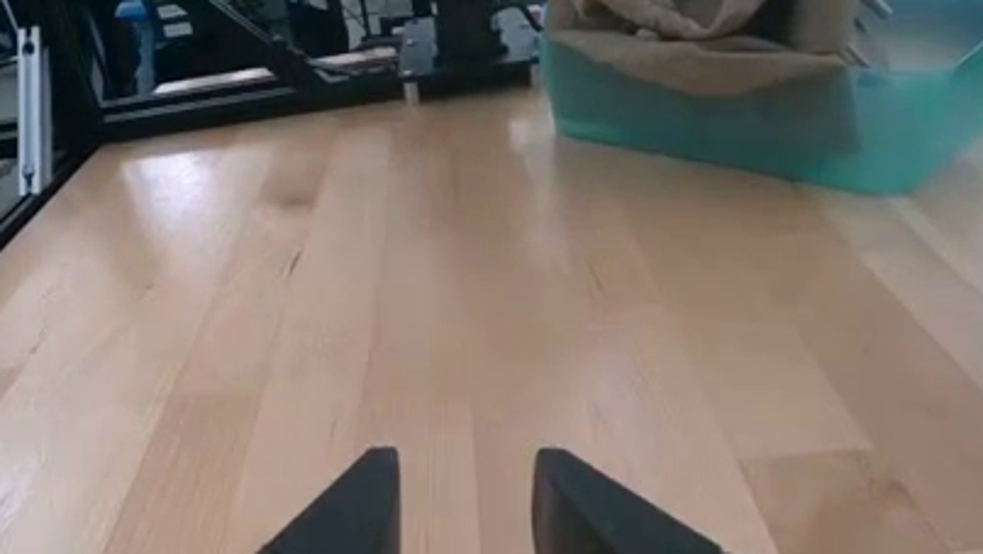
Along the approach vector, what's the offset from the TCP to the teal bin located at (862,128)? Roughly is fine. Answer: 33 centimetres.
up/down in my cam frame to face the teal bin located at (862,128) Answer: Up.
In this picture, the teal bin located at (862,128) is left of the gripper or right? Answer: Right.
